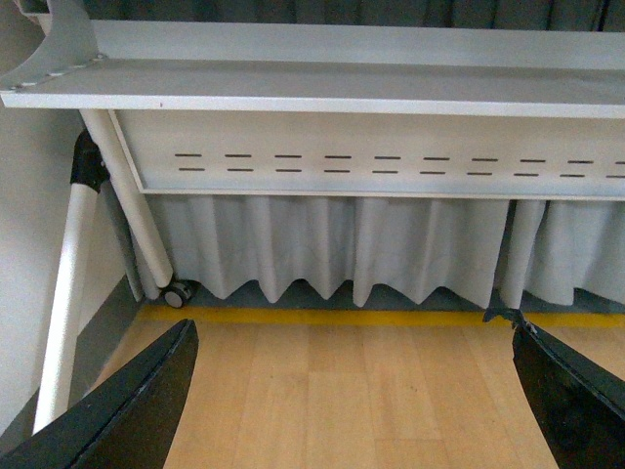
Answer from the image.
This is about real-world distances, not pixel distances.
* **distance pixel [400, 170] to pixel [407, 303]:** 36 cm
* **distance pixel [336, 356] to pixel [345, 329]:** 7 cm
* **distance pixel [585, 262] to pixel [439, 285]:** 32 cm
